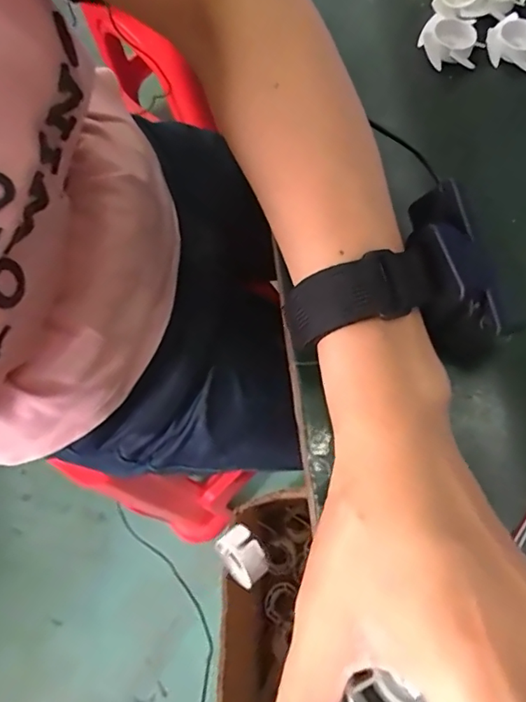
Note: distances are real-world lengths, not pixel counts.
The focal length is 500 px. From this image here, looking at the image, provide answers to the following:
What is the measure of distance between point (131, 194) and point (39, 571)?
2.673 feet

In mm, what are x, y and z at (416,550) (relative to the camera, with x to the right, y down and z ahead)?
(48, 59, 155)

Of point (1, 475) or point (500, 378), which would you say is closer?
point (500, 378)

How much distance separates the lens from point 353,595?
0.167 metres

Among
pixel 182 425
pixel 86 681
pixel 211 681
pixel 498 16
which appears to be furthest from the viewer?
pixel 86 681

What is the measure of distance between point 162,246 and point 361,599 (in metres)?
0.329

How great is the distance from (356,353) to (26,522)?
972 mm

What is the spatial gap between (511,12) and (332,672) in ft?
1.207

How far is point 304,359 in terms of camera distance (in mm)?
241

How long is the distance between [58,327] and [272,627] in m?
0.673

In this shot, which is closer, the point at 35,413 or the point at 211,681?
the point at 35,413

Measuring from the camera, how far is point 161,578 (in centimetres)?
95.8

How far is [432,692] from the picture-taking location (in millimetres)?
145

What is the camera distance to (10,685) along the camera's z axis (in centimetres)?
94.3

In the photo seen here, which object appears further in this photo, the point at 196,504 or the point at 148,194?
the point at 196,504

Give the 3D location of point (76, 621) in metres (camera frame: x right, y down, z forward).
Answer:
(-0.289, 0.429, 0.967)

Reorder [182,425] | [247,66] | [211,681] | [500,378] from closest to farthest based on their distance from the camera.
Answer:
[247,66], [500,378], [182,425], [211,681]

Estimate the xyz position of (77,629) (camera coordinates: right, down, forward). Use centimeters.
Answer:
(-28.6, 44.0, 96.3)

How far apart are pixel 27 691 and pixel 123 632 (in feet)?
0.488

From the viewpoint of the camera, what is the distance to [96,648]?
3.116 feet

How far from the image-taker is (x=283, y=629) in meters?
0.847

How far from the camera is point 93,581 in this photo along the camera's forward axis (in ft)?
3.218

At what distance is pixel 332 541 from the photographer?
177 millimetres
